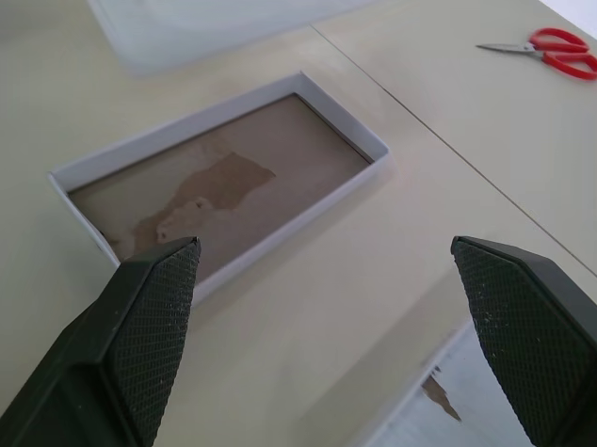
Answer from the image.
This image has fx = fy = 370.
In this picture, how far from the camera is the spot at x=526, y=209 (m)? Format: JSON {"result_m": 0.289}
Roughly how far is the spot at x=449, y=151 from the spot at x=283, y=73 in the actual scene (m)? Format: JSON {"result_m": 0.153}
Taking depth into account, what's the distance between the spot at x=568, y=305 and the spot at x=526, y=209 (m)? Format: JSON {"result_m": 0.262}
